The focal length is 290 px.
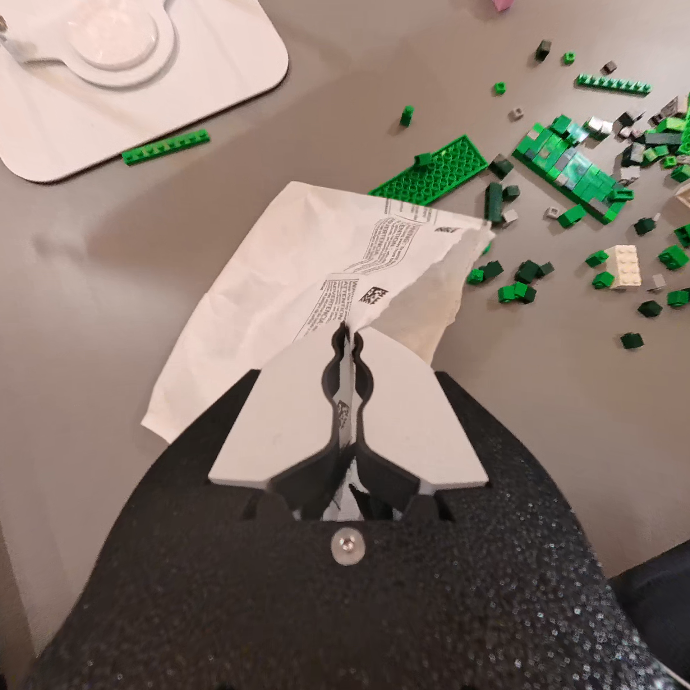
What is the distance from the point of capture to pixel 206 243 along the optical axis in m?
0.215

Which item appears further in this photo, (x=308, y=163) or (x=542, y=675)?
(x=308, y=163)

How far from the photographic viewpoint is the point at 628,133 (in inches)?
9.63

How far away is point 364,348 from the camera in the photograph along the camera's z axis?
107mm

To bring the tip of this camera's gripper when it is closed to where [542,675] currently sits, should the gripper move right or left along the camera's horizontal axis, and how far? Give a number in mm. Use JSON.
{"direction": "right", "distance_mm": 25}

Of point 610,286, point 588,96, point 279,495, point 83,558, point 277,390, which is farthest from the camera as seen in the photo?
point 588,96

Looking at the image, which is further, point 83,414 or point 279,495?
point 83,414

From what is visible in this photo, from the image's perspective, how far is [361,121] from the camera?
0.235 meters

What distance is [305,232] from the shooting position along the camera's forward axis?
0.207m

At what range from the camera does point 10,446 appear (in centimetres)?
19.1

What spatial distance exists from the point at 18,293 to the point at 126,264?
7.4cm

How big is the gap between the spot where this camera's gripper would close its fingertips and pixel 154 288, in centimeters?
15.5

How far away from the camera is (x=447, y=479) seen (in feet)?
0.210

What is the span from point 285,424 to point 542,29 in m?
0.397

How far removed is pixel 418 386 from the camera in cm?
9.0

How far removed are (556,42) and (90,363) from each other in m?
0.461

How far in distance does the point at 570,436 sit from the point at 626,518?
6.8 centimetres

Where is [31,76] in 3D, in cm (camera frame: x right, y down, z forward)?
(-23.5, -20.2, 21.7)

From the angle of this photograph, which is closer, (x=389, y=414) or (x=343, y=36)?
(x=389, y=414)

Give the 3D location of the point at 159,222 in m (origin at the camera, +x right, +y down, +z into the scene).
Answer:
(-0.138, -0.091, 0.215)

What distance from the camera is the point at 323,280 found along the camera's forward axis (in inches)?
7.00

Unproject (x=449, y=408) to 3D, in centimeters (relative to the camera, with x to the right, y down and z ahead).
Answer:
(2.9, 1.8, 8.2)

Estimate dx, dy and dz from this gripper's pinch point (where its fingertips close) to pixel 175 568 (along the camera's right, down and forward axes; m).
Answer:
(-0.028, 0.045, -0.097)

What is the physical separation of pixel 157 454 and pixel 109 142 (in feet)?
0.758

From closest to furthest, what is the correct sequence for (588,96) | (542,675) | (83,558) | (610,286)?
(542,675)
(83,558)
(610,286)
(588,96)

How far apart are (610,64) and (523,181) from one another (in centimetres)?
13.9

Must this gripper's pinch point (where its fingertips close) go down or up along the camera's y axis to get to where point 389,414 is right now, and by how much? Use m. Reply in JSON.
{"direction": "down", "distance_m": 0.028}
